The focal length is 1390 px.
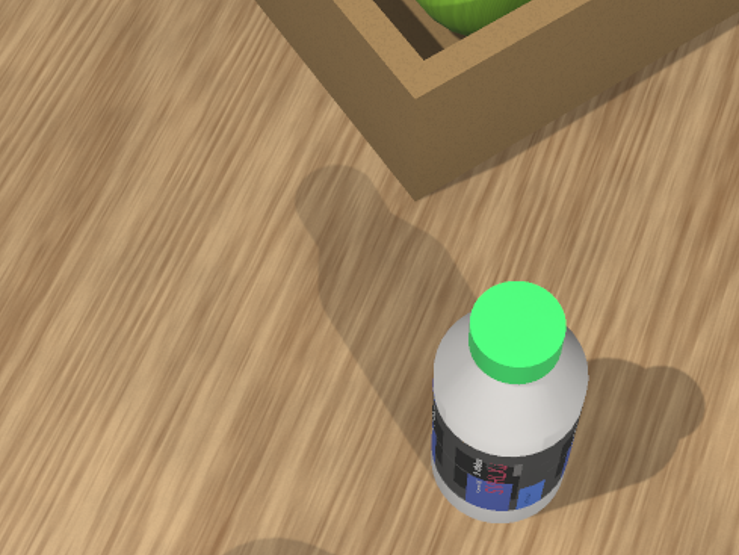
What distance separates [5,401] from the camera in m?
0.56

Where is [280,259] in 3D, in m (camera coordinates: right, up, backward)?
(-0.037, 0.008, -0.583)

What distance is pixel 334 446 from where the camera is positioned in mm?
543

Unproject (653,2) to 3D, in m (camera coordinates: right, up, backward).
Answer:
(0.118, 0.115, -0.580)

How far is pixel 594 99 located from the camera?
616 millimetres

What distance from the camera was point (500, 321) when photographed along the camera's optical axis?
1.423ft

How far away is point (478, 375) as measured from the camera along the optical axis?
0.44m

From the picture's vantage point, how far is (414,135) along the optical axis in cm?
55.0

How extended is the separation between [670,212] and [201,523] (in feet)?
0.77

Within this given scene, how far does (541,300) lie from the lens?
0.44m

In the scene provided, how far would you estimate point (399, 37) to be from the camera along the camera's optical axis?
54.2cm

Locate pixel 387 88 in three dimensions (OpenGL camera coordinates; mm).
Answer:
(7, 74, -549)

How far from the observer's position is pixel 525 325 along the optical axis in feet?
1.42
